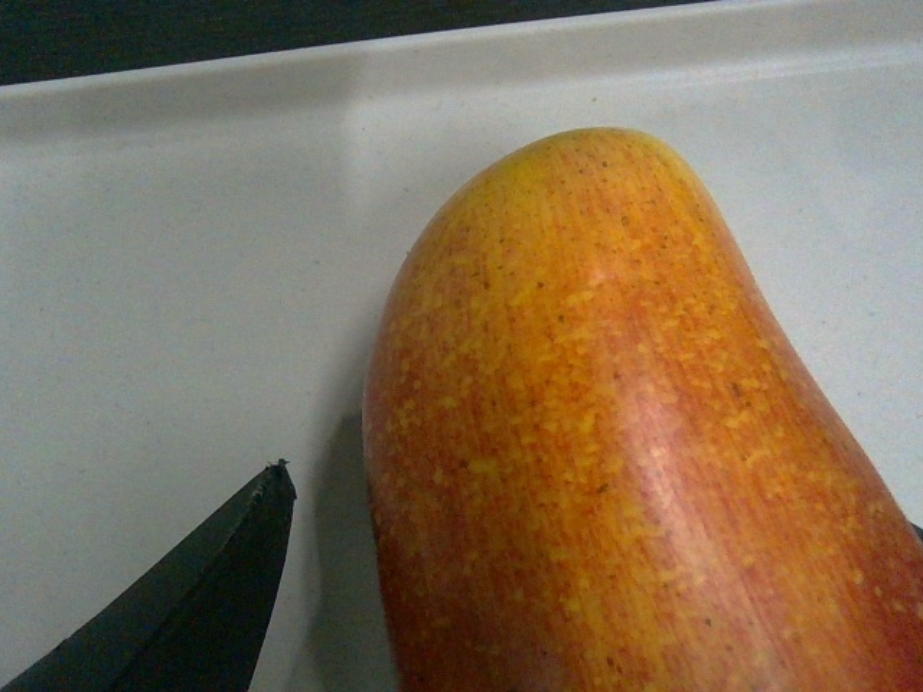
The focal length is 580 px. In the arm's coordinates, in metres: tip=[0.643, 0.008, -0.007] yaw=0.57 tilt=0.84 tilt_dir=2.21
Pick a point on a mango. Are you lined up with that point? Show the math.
Mango: at (606, 434)
Going straight down, the gripper lands at: (526, 488)
Error right in the image ≈ 0.008 m
Error up in the image ≈ 0.002 m
Image right, in the arm's axes = (cos(yaw), sin(yaw)) = (cos(0.57), sin(0.57)) = (0.842, 0.540)
Image up, in the arm's axes = (-sin(yaw), cos(yaw)) = (-0.540, 0.842)
Move = error right × image right + error up × image up = 0.008 × (0.842, 0.540) + 0.002 × (-0.540, 0.842) = (0.006, 0.006) m
Target = tip + move = (0.643, 0.008) + (0.006, 0.006) = (0.649, 0.014) m
Distance to move = √(0.006² + 0.006²) = 0.008 m
Lined up (within 0.02 m)? 0.008 < 0.02, so yes
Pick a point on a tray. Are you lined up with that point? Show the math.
Tray: at (175, 289)
Going straight down, the gripper lands at: (526, 488)
Error right in the image ≈ -0.072 m
Error up in the image ≈ 0.044 m
Image right, in the arm's axes = (cos(yaw), sin(yaw)) = (cos(0.57), sin(0.57)) = (0.842, 0.540)
Image up, in the arm's axes = (-sin(yaw), cos(yaw)) = (-0.540, 0.842)
Move = error right × image right + error up × image up = -0.072 × (0.842, 0.540) + 0.044 × (-0.540, 0.842) = (-0.084, -0.002) m
Target = tip + move = (0.643, 0.008) + (-0.084, -0.002) = (0.559, 0.006) m
Distance to move = √((-0.084)² + (-0.002)²) = 0.084 m
Lined up (within 0.02 m)? 0.084 ≥ 0.02, so no
